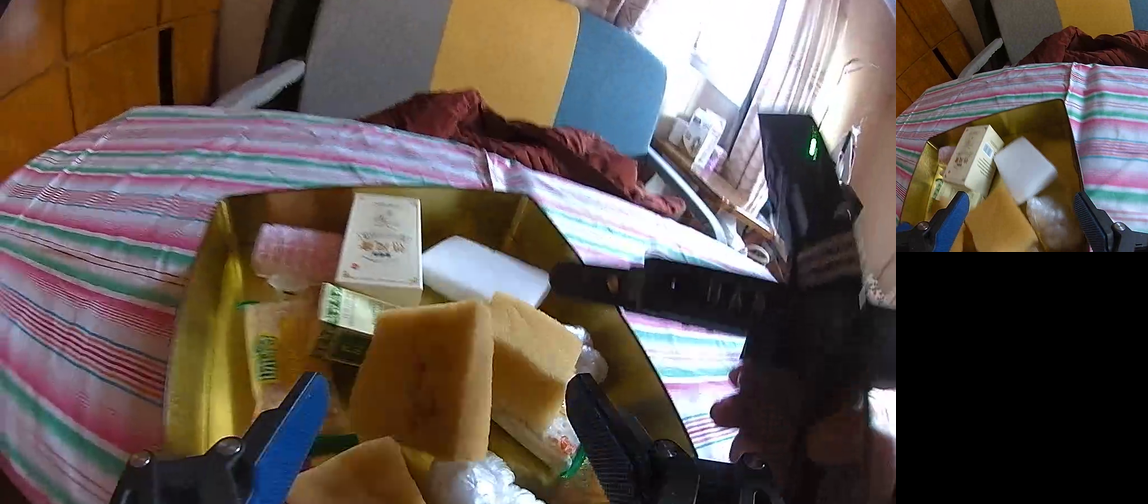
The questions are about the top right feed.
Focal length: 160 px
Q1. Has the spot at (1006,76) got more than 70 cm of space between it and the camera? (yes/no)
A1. No

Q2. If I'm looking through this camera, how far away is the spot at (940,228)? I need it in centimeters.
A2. Roughly 6.7 cm

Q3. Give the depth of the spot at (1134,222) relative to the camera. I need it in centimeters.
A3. Roughly 12.6 cm

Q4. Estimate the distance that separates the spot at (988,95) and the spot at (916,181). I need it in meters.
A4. Roughly 0.271 m

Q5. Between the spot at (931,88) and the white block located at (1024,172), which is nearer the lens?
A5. The white block located at (1024,172)

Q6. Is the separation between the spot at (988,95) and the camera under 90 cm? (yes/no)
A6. Yes

